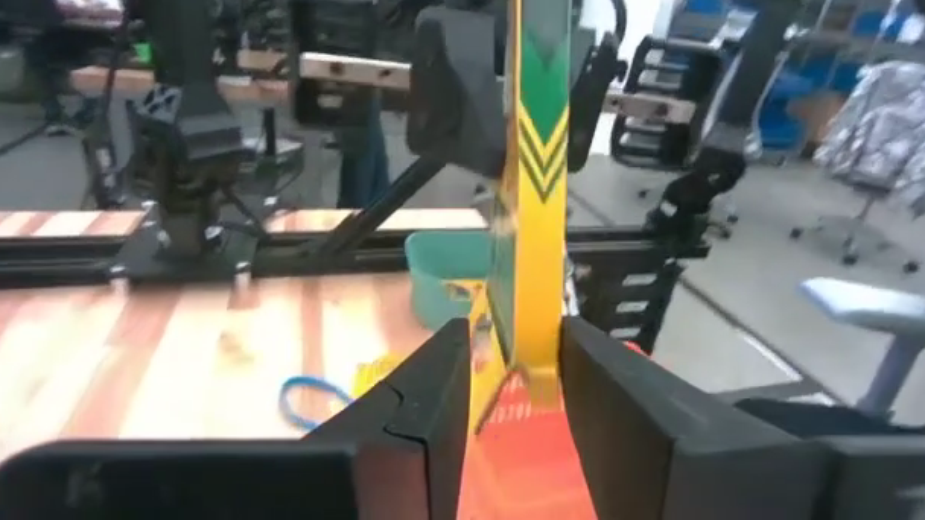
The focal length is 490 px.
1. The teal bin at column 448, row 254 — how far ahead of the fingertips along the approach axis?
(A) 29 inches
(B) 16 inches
B
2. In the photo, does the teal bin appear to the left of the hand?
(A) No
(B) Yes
B
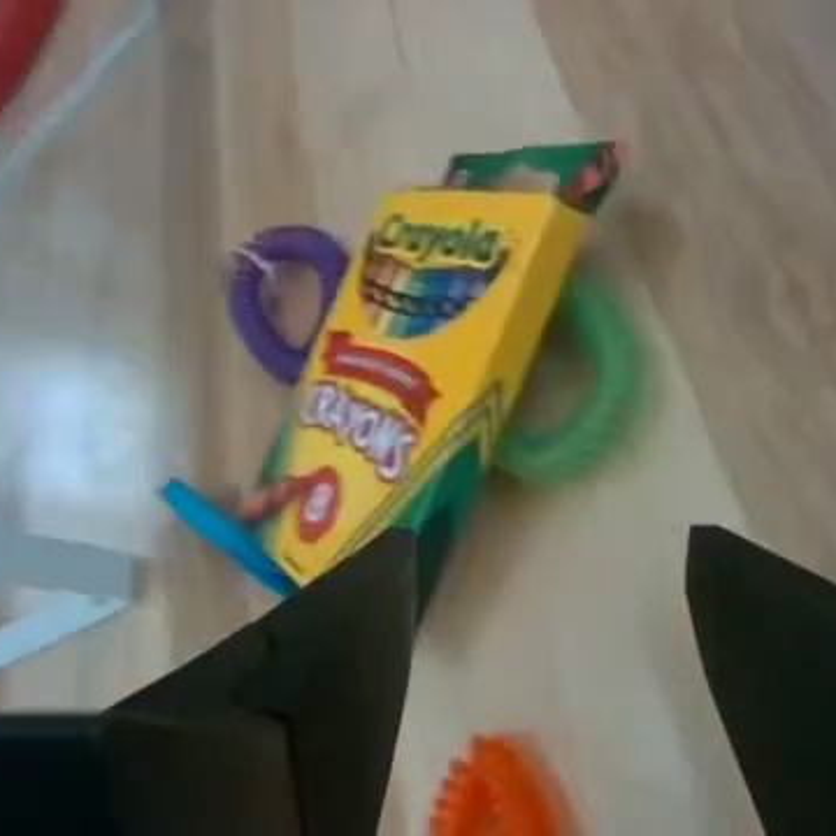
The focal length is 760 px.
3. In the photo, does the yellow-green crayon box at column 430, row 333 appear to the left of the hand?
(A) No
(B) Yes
B
